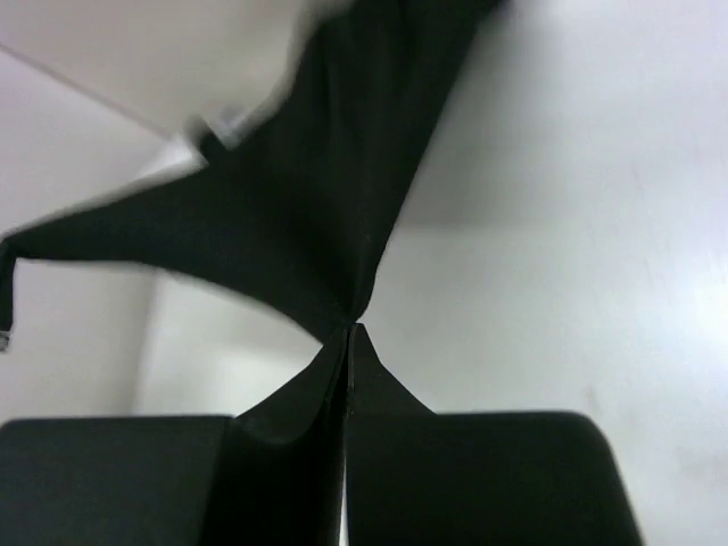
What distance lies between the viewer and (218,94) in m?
0.780

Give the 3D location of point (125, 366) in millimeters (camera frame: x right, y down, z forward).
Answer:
(-450, 168, 831)

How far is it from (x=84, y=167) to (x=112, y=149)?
2.63 inches

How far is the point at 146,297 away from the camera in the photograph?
875 mm

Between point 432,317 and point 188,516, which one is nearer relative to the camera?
point 188,516

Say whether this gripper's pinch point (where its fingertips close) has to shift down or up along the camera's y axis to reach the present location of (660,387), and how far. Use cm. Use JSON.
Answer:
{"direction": "down", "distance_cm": 6.4}

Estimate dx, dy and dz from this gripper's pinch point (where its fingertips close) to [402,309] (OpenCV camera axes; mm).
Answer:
(45, 17, 348)

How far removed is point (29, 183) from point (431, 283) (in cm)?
69.7

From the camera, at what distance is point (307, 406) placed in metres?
0.082

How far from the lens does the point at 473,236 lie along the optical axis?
18.37 inches

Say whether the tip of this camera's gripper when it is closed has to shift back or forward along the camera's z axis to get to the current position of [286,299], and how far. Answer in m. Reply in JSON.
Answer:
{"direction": "forward", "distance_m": 0.134}

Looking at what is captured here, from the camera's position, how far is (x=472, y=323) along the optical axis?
0.442 meters

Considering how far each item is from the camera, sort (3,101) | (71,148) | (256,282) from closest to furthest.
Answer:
(256,282), (3,101), (71,148)

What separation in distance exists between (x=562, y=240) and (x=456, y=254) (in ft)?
0.351

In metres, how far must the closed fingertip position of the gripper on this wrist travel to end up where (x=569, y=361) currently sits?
0.295

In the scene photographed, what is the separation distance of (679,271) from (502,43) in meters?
0.323

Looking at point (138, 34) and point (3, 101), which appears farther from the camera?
point (3, 101)

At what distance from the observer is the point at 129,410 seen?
2.721 feet

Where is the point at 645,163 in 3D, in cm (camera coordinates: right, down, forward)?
(24.1, -9.8, 38.2)

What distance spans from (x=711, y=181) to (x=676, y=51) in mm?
130

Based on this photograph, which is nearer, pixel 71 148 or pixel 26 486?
pixel 26 486

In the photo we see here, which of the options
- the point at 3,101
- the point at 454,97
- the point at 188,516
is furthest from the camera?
the point at 3,101

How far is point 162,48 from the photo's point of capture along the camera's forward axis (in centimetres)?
67.5

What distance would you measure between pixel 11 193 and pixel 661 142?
35.06 inches

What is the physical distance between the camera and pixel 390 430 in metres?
0.033

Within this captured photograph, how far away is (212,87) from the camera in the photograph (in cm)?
76.0

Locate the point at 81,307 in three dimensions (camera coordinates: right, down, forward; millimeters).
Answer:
(-502, 54, 781)
